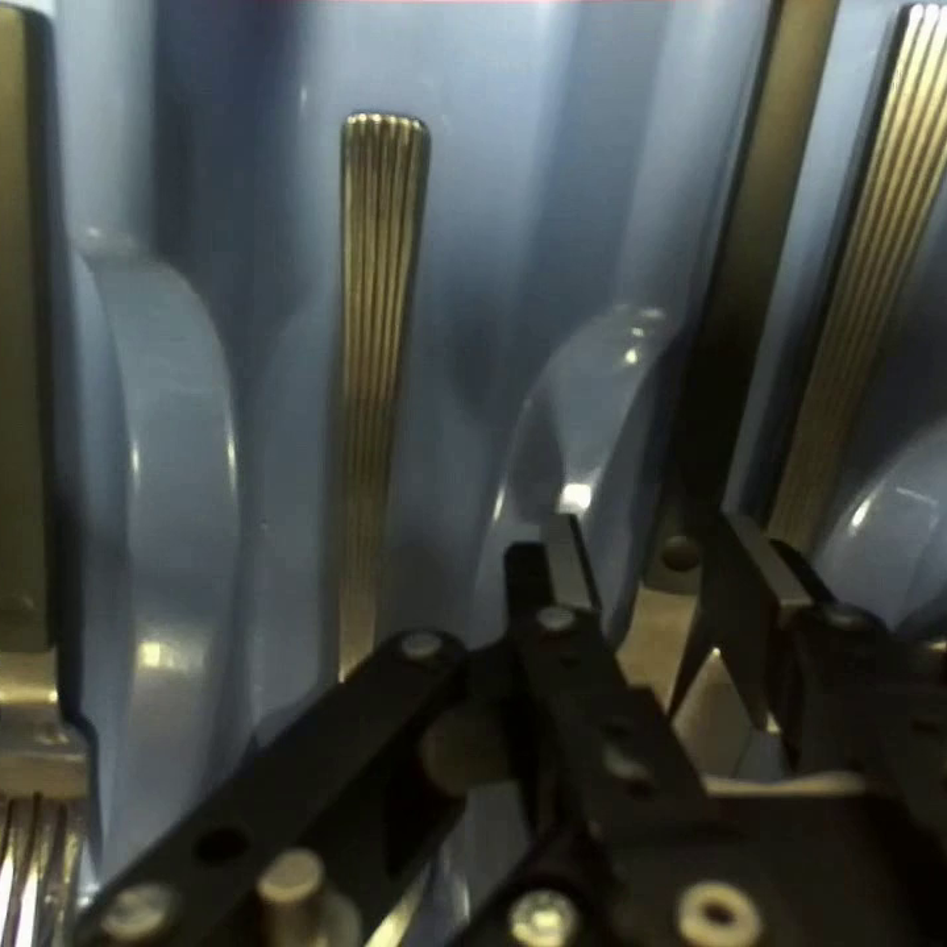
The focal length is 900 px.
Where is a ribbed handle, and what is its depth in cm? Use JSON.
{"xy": [382, 264], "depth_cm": 15.3}
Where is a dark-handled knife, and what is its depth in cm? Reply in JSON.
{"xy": [757, 237], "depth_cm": 15.0}
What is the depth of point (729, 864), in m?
0.07
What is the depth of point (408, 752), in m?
0.11
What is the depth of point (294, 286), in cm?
15.4
